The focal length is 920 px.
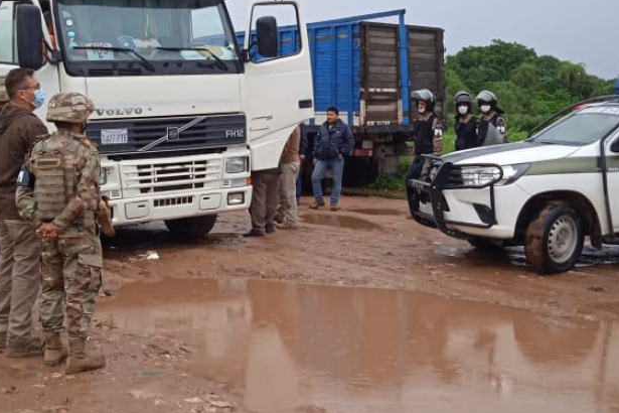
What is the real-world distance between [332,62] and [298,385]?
36.6 feet

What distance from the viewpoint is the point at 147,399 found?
5.19 m

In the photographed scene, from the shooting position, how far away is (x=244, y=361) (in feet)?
20.0

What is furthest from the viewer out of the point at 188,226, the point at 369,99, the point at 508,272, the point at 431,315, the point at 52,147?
the point at 369,99

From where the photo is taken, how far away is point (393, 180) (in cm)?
1676

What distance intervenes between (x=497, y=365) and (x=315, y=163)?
8.80m

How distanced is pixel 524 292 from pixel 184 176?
3601mm

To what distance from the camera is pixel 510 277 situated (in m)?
8.73

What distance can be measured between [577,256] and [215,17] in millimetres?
4405

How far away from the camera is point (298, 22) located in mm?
10373

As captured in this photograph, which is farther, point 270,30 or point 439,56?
point 439,56

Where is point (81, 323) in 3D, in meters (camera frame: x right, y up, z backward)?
(-1.39, -0.71, -5.55)

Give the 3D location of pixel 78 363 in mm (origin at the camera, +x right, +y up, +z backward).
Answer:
(-1415, -957, -5591)

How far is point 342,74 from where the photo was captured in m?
15.9

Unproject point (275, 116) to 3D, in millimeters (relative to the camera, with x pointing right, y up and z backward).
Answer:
(-387, 1017, -10356)

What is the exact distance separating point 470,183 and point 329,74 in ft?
25.7

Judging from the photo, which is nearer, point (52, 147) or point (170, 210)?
point (52, 147)

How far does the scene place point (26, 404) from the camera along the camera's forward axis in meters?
5.05

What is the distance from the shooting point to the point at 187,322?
710 cm

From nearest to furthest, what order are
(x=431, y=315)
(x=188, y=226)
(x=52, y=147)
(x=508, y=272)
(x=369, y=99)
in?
(x=52, y=147), (x=431, y=315), (x=508, y=272), (x=188, y=226), (x=369, y=99)

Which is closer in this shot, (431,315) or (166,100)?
(431,315)

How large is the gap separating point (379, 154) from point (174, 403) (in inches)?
450

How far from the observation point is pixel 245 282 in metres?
8.61
